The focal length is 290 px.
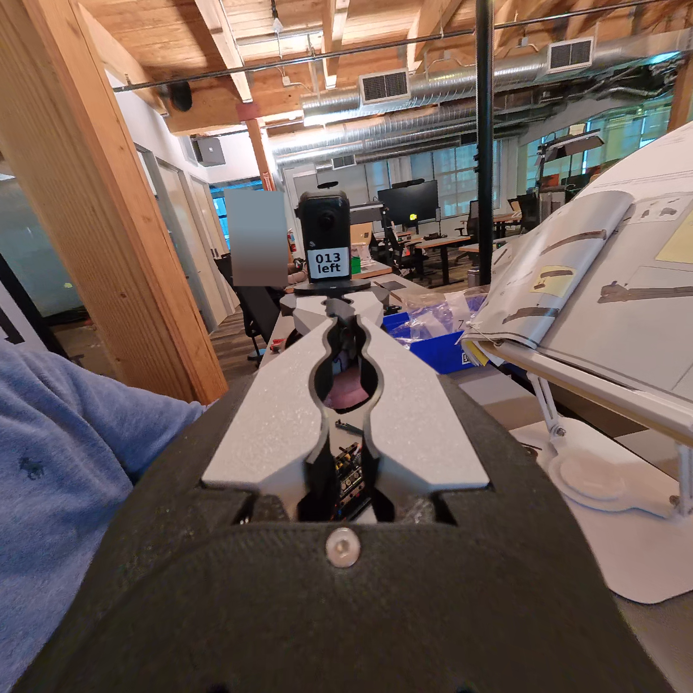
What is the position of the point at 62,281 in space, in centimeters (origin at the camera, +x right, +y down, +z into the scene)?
(-213.0, -48.9, 218.4)

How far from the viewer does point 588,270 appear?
32.2 cm

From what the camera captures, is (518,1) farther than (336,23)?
Yes

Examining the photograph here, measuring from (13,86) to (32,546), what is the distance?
77.4cm

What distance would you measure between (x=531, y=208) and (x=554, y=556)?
604.3cm

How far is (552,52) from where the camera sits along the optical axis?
4.032 meters

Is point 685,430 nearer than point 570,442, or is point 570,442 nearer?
point 685,430

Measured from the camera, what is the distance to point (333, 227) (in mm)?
266

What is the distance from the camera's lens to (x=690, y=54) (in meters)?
4.460

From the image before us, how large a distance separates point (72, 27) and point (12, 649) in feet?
3.160

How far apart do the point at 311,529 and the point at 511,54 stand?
6.714m

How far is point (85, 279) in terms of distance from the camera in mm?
649

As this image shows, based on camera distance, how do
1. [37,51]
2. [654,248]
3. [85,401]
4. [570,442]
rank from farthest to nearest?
[37,51]
[570,442]
[85,401]
[654,248]

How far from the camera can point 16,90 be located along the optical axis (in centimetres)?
52.7

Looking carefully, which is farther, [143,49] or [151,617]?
[143,49]

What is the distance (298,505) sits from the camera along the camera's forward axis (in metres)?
0.365

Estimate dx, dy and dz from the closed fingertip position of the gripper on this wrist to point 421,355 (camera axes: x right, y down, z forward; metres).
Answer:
(0.159, 0.034, 0.470)

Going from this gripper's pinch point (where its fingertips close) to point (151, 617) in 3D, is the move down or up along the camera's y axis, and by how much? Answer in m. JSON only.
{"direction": "down", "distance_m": 0.054}

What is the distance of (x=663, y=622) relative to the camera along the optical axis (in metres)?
0.242

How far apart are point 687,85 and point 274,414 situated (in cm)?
827.3

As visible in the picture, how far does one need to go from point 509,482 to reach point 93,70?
988 mm

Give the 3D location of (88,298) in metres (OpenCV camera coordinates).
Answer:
(-0.589, -0.109, 0.664)

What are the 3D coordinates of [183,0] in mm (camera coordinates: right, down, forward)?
(-1614, -3423, 2880)

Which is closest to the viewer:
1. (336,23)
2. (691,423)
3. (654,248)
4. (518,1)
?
(691,423)

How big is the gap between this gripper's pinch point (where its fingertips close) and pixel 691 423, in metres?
0.258

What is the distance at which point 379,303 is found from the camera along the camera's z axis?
0.682 feet

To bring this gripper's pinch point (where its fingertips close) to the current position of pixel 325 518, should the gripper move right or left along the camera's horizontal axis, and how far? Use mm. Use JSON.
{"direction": "left", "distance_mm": 27}
